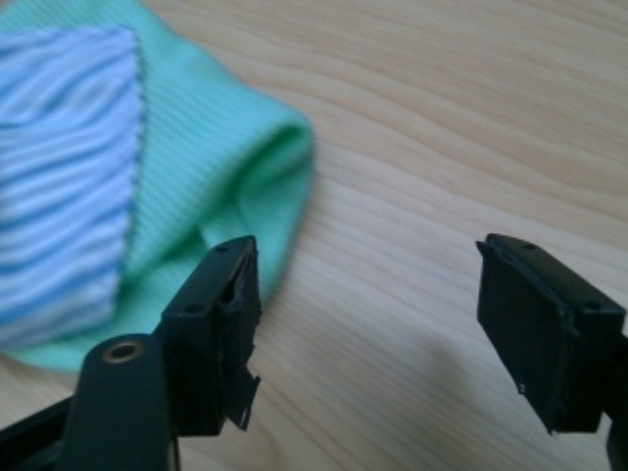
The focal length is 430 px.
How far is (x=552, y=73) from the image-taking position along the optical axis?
0.169m

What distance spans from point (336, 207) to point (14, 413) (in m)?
0.112

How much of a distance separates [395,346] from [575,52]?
0.492 feet

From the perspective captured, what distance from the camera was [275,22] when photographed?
201 mm

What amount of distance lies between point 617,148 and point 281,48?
14.1 cm

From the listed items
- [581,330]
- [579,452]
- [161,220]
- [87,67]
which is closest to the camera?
[581,330]

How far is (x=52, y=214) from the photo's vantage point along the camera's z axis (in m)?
0.131

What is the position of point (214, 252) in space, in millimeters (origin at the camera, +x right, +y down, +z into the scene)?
(-20, 3, 90)

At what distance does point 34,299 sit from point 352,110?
124 mm

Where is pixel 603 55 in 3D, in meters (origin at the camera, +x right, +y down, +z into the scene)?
(0.122, -0.075, 0.172)

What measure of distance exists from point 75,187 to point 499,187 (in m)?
0.139

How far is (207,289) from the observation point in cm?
7.4

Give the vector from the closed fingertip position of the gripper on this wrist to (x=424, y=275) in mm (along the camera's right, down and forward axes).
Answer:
(21, 6, 20)

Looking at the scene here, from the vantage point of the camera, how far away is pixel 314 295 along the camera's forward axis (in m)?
0.132

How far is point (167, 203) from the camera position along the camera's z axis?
0.127 metres

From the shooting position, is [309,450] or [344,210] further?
[344,210]

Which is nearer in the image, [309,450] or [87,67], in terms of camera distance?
[309,450]

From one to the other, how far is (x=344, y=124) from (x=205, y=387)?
121 millimetres

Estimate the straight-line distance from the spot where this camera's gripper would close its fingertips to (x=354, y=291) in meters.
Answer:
0.022

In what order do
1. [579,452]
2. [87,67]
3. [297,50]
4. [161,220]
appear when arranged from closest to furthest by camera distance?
1. [579,452]
2. [161,220]
3. [87,67]
4. [297,50]

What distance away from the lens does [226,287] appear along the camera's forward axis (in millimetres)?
76

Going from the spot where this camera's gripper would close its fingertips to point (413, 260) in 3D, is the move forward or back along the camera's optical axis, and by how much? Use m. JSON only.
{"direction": "forward", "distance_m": 0.023}

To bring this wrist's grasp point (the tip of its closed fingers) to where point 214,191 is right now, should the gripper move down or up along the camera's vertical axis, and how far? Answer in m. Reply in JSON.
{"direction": "up", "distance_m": 0.020}

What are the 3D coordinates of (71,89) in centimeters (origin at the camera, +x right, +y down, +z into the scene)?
(-8.7, -5.3, 15.6)

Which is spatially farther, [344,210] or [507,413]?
[344,210]

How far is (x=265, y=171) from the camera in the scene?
13.7cm

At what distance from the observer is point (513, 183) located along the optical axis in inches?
5.72
